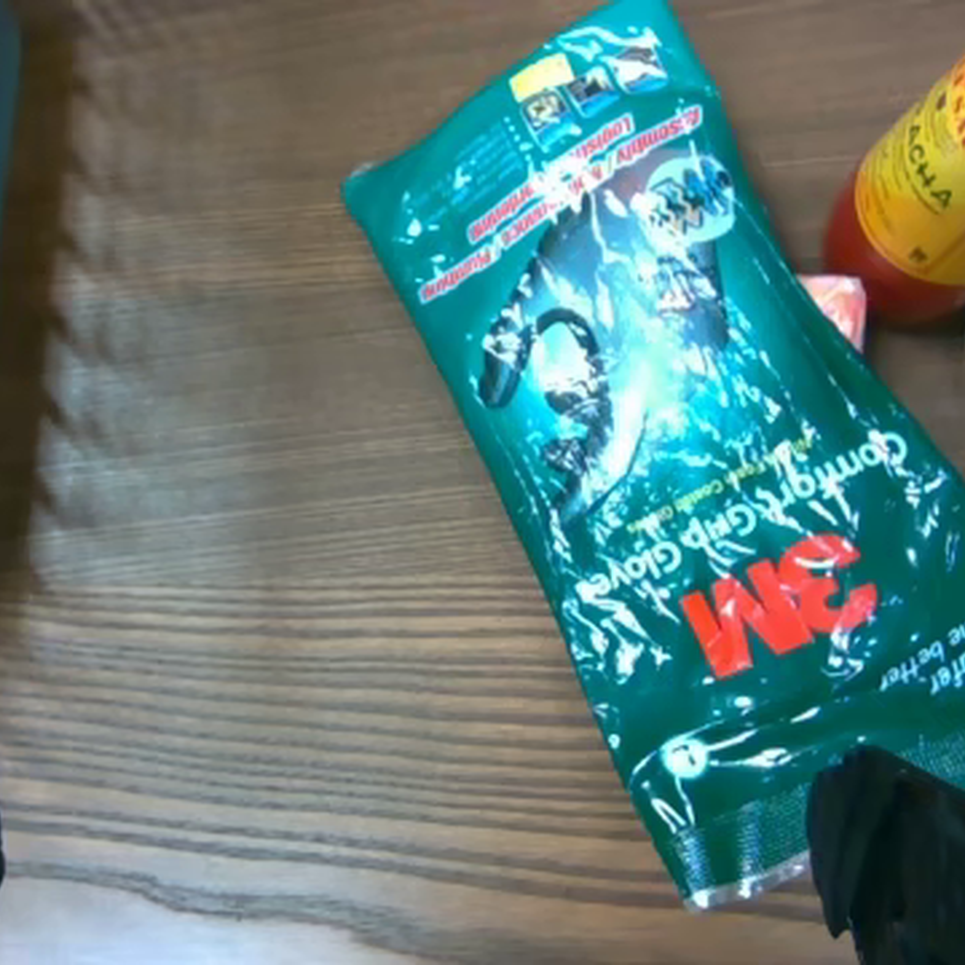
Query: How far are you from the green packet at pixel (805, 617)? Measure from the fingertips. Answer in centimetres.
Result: Estimated at 21.4 cm.
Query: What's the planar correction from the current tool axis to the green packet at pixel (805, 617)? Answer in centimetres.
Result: It's 12.2 cm right and 8.4 cm down.
